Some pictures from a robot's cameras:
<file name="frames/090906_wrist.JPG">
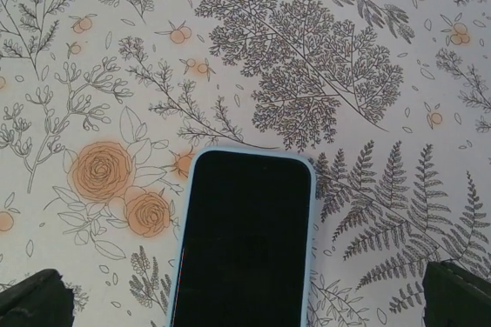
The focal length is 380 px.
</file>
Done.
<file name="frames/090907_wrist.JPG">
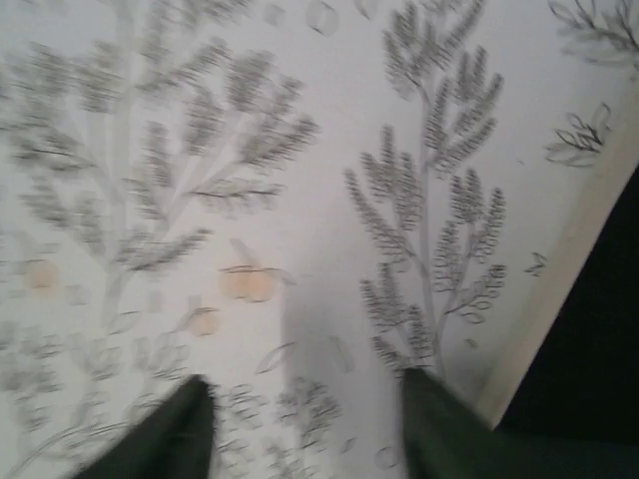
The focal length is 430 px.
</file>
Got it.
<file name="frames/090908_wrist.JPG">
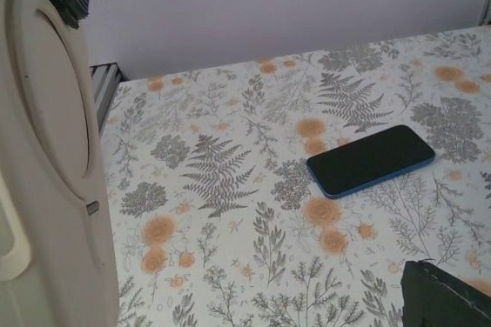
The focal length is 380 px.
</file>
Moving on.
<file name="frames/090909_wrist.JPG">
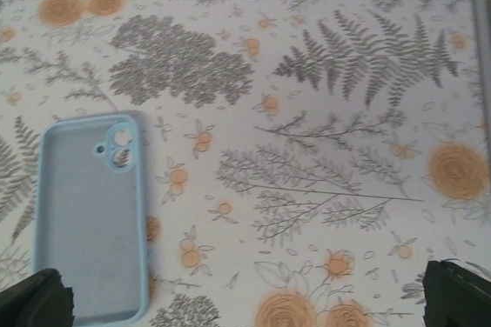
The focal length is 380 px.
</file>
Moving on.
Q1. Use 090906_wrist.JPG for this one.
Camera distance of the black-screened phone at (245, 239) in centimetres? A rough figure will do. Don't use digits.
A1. twenty-one centimetres

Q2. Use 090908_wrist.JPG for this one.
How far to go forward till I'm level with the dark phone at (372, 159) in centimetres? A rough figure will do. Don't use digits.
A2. thirty-five centimetres

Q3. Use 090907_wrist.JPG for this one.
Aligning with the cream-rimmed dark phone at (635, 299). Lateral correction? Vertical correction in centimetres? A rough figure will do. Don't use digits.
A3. right: eight centimetres and up: two centimetres

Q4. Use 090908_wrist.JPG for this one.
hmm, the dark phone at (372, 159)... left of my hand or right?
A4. right

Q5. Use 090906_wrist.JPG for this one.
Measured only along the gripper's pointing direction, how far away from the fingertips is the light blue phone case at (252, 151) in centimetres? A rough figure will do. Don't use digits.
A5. fourteen centimetres

